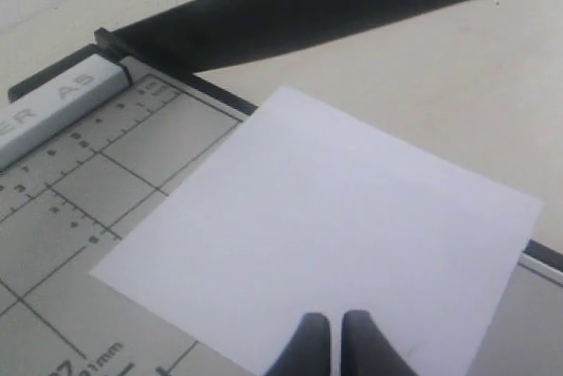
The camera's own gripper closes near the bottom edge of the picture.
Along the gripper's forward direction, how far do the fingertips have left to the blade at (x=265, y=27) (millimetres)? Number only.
77
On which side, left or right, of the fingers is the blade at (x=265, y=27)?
left
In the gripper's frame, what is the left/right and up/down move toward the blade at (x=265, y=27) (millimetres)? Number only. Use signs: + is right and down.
[-24, -74]
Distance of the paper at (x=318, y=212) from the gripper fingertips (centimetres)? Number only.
7
